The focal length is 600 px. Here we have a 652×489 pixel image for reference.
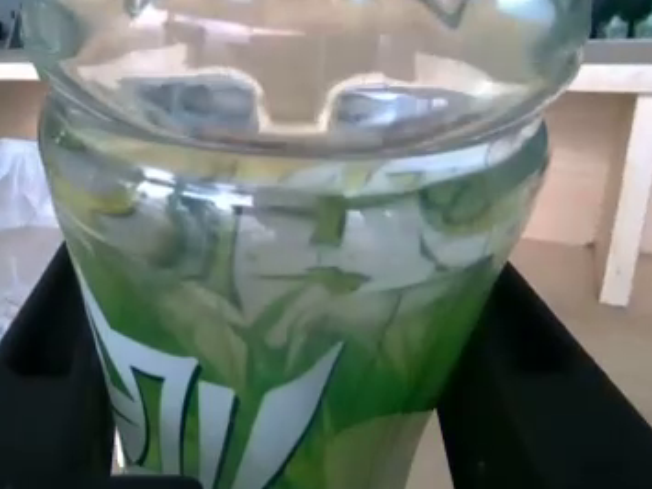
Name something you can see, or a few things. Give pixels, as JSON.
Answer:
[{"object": "green bottle", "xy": [303, 254]}]

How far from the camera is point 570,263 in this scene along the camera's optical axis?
56.1 cm

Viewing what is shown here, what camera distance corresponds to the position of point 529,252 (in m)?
0.580

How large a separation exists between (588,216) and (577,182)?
0.106 ft

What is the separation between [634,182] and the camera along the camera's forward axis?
1.500 ft

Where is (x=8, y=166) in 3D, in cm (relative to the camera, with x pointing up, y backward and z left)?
(7.2, -51.8, 29.5)

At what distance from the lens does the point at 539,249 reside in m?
0.587

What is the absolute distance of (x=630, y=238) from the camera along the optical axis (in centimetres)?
47.5

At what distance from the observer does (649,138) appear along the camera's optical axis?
1.449 feet

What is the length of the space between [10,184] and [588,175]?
1.706 ft

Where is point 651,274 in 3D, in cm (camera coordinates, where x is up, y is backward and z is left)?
(-2.4, -54.1, -26.1)

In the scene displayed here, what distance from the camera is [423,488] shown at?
323 mm

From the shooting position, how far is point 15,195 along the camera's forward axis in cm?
54.2
